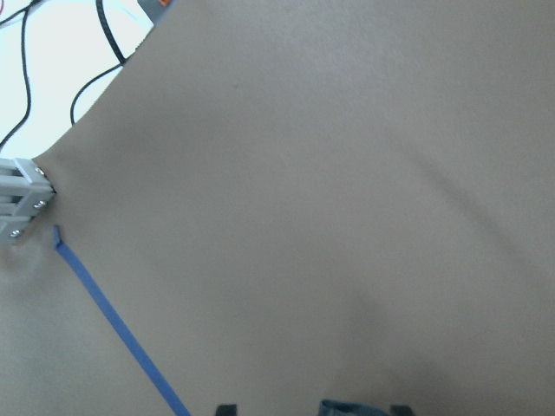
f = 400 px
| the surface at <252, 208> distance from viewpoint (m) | 0.272 |
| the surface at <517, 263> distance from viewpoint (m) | 0.226 |
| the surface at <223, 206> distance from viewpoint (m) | 0.278 |
